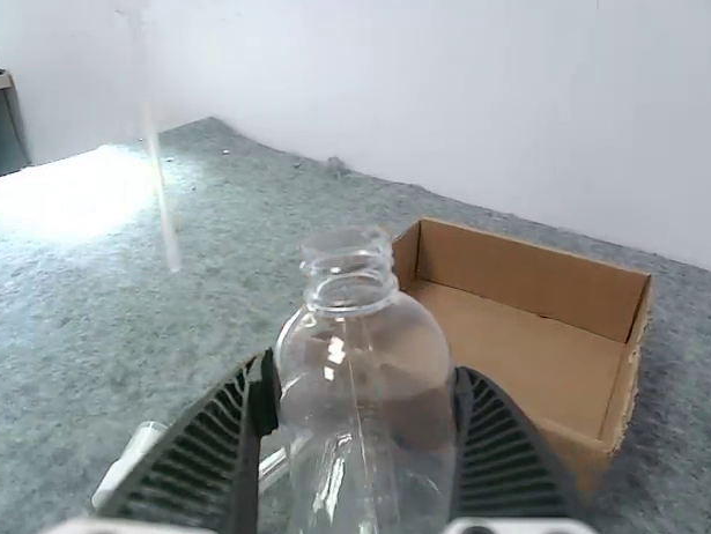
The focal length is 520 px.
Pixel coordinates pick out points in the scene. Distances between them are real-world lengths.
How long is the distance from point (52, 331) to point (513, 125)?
393mm

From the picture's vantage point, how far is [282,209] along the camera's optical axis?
49.5 cm

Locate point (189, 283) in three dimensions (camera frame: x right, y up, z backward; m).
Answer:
(-0.124, -0.013, -0.392)

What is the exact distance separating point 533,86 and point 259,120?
35.5 centimetres

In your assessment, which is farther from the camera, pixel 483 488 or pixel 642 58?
pixel 642 58

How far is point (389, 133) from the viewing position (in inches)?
21.39

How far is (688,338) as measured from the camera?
329 millimetres

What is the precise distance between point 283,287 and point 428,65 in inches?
9.86

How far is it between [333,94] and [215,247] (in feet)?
0.76

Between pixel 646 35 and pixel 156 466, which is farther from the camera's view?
pixel 646 35

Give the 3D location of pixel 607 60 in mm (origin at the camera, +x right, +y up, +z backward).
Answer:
(188, 154, -387)

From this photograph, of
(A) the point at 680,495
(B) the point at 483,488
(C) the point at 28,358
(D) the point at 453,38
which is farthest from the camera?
(D) the point at 453,38

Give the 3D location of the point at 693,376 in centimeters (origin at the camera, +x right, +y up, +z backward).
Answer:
(19.6, -6.4, -30.1)

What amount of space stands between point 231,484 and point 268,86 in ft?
1.94

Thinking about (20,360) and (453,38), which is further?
(453,38)

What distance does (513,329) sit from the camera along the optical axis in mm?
359

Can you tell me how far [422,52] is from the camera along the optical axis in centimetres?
47.6

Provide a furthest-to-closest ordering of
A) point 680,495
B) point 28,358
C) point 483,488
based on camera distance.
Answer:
point 28,358 > point 680,495 > point 483,488

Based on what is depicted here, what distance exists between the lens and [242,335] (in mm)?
344

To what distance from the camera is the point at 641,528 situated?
8.92 inches

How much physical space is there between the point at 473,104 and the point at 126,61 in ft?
1.84

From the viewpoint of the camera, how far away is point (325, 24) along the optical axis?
0.53 m

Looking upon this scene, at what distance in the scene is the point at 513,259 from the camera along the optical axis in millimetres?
361
